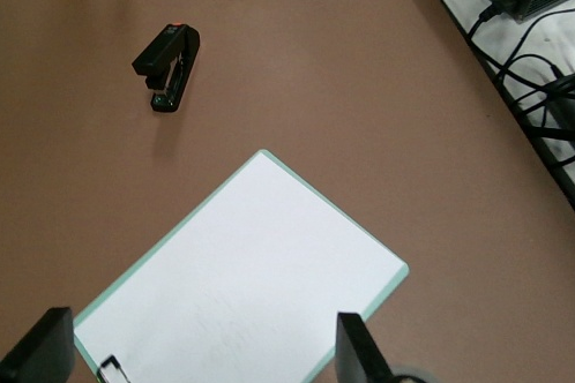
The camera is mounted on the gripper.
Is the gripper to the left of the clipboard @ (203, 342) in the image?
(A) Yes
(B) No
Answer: (B)
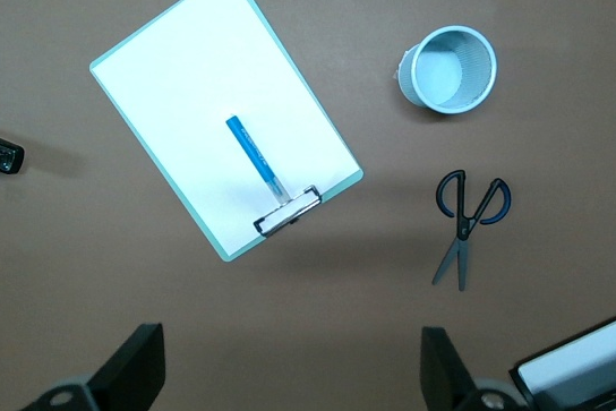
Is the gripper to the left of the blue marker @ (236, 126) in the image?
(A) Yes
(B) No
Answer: (B)
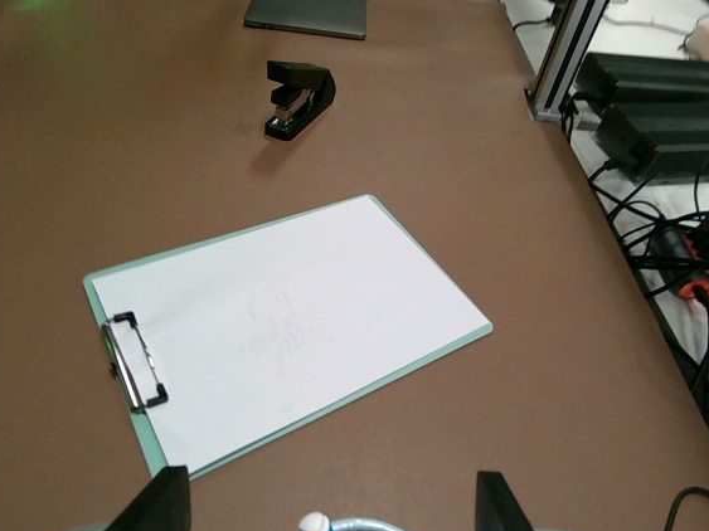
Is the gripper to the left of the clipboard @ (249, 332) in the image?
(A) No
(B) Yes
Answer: (A)
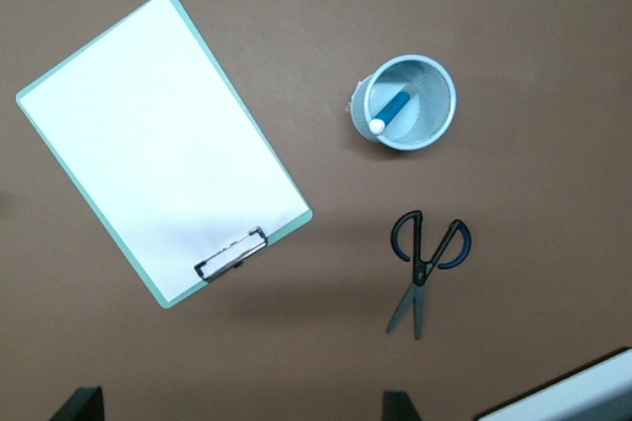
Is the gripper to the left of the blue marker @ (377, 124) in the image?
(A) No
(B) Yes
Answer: (B)
